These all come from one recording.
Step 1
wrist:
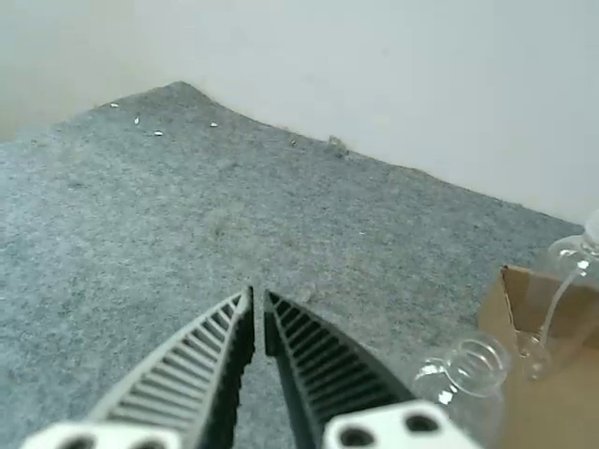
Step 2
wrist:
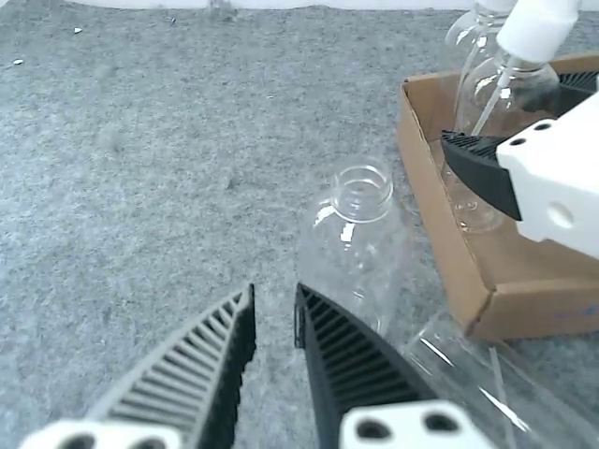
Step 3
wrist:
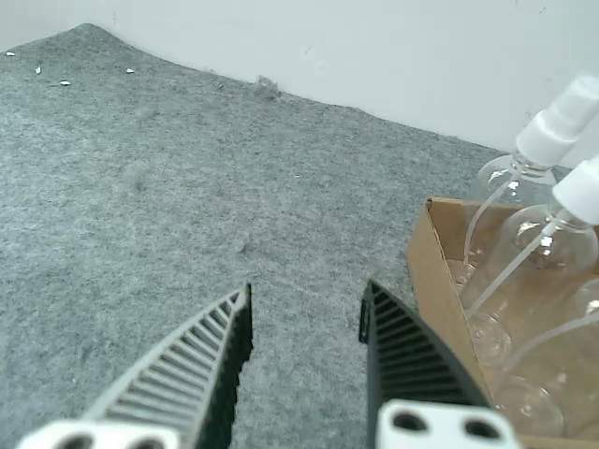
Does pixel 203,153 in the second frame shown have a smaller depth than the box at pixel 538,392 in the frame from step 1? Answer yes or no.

no

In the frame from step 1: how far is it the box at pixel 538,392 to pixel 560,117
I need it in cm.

approx. 29.7 cm

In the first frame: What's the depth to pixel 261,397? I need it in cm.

approx. 26.8 cm

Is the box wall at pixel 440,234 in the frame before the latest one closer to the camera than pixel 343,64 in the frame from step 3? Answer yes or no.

yes

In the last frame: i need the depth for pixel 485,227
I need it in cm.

approx. 24.9 cm

